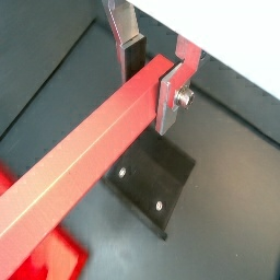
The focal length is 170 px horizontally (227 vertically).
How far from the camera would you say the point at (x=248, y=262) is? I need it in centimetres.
26.4 centimetres

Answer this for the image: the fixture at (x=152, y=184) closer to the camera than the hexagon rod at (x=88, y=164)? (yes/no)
no

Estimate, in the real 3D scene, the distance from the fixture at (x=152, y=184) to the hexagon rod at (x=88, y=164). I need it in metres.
0.198 metres

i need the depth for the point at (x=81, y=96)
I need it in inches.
14.1 inches

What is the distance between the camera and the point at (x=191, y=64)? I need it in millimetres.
116 millimetres

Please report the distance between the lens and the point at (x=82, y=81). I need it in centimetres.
36.9 centimetres

